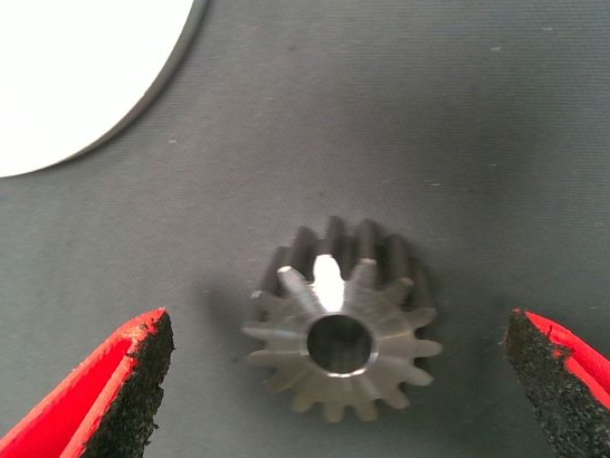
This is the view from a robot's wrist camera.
Input: How far from the camera would you say the spot at pixel 495,187 is, in millimeters? Roughly is fine. Just the number.
Output: 102
Input: Give the depth of the spot at pixel 142,108 relative to the camera. (in millimeters) Roughly is fine. Just the number.
Output: 106
Input: If I drew a straight line from the spot at pixel 103,325 to the spot at pixel 491,280, how long would it be, in millimeters? Roughly is fine. Just the number.
Output: 112
Input: Determine the distance from the spot at pixel 107,180 to the spot at pixel 143,144. (in millimeters) Roughly is fine. Just the number.
Output: 15
Input: Depth order question: does the spot at pixel 103,325 come after the spot at pixel 313,106 going away from the camera? Write 1 for yes and 0 for no.
Output: 1
Input: Give me the depth of the spot at pixel 143,144. (in millimeters) Roughly is fine. Just the number.
Output: 111
